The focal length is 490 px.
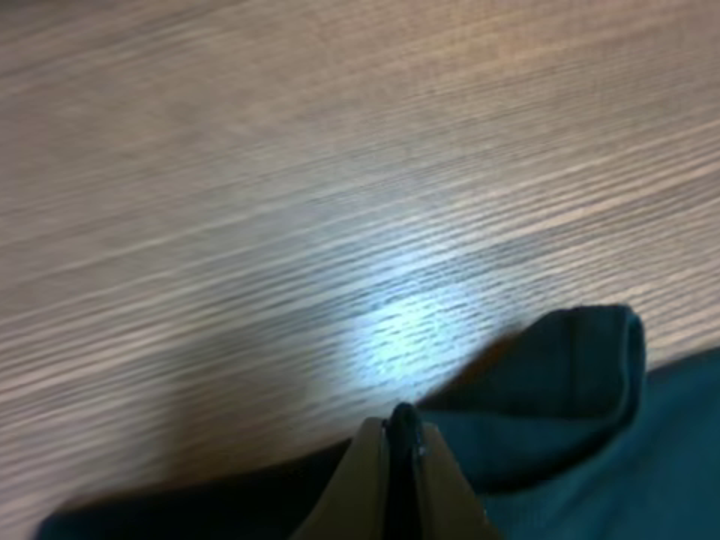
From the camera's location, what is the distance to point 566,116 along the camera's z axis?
8.98 inches

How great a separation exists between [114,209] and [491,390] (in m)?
0.170

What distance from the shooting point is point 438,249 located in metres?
0.210

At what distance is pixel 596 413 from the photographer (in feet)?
0.637

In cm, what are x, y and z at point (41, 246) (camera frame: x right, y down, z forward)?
(-12.5, -0.9, 20.2)

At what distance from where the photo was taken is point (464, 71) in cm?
23.0

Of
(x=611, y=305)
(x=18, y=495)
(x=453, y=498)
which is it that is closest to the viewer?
(x=453, y=498)

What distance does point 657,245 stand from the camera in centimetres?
21.7

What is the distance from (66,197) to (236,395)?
106mm

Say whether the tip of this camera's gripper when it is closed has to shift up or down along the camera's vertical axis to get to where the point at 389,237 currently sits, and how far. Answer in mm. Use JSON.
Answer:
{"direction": "up", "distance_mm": 48}

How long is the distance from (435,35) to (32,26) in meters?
0.178

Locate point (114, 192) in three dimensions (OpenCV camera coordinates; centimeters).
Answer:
(-10.0, -3.2, 20.8)

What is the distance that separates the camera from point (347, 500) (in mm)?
63

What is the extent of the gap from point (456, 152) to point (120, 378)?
0.550ft

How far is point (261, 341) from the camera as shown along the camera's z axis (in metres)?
0.199

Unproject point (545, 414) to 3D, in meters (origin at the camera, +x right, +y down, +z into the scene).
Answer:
(0.077, 0.060, 0.195)

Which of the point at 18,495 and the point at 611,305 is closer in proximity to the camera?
the point at 18,495

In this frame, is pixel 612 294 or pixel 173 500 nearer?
pixel 173 500

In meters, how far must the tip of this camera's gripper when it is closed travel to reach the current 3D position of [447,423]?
0.103

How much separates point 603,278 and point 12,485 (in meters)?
0.247

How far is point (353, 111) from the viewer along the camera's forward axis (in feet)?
0.728

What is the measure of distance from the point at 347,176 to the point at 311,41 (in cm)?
6.8

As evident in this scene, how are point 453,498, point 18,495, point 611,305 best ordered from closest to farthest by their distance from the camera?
point 453,498 → point 18,495 → point 611,305

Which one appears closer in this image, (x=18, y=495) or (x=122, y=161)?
(x=18, y=495)

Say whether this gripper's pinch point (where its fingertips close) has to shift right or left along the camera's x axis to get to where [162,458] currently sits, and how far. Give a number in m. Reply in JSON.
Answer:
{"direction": "left", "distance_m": 0.081}

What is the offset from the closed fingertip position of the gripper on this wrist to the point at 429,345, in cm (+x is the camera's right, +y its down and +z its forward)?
(2.2, -0.2, 10.7)

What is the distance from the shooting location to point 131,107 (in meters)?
0.217
